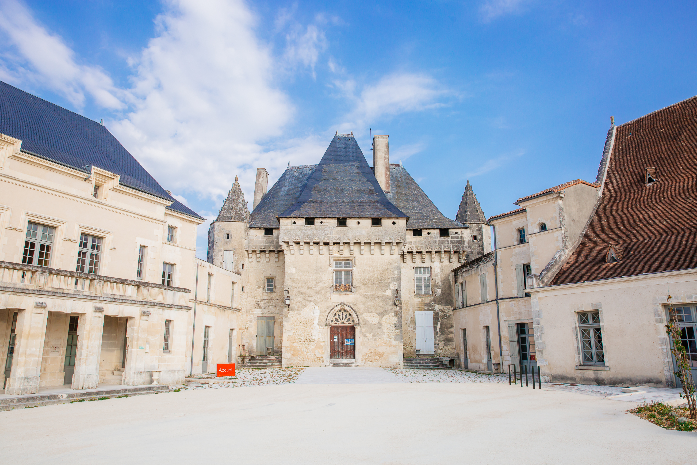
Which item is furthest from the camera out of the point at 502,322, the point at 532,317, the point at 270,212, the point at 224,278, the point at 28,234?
the point at 270,212

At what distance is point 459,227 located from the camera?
84.3 ft

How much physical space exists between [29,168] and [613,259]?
16.5 m

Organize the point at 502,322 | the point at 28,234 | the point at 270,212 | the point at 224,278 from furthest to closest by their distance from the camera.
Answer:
1. the point at 270,212
2. the point at 224,278
3. the point at 502,322
4. the point at 28,234

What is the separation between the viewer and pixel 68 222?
531 inches

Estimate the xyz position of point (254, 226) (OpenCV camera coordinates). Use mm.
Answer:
(-5249, -339, 25500)

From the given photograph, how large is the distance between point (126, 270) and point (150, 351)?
10.3 ft

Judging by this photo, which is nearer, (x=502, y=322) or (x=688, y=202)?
(x=688, y=202)

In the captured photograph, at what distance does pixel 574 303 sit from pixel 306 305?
512 inches

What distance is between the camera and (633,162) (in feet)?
51.3

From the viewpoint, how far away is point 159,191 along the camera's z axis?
17250mm

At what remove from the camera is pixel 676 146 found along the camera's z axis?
48.0 ft

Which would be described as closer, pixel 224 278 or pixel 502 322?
pixel 502 322

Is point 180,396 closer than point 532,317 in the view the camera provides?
Yes

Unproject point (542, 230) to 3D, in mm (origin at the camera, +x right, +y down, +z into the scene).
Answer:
(6458, -52, 15297)

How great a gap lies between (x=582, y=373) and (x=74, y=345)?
14.8 metres

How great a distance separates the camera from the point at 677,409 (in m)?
8.04

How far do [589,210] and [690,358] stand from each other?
5.72 metres

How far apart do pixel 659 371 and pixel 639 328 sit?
1092mm

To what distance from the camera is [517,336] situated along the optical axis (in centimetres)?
1739

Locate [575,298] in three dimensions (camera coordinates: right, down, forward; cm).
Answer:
(655, 191, 1320)

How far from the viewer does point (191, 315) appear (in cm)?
1886

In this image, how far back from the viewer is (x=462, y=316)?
2286 centimetres
